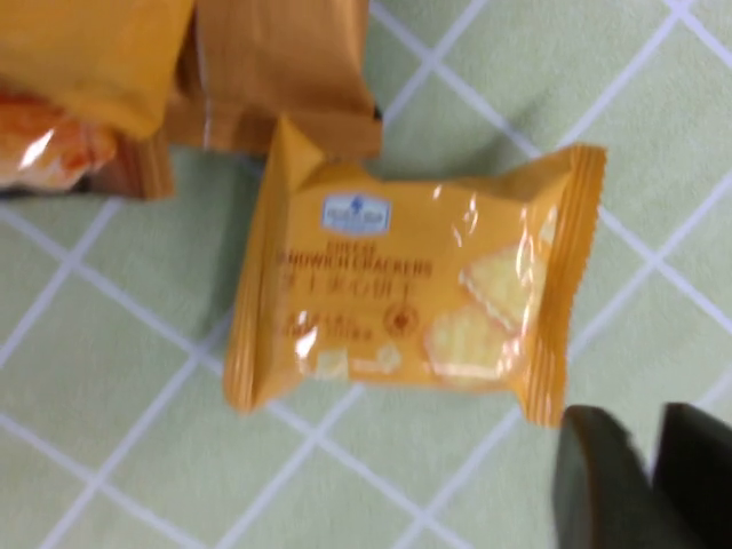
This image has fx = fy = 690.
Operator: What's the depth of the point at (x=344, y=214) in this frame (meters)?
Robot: 0.162 m
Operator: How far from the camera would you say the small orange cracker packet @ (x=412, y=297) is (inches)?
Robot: 6.5 in
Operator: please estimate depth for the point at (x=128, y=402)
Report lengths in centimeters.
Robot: 19.6 cm
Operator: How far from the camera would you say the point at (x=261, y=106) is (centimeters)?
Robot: 16.8 cm
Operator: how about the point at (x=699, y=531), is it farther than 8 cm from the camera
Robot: Yes
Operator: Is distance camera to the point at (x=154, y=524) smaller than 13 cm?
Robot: No
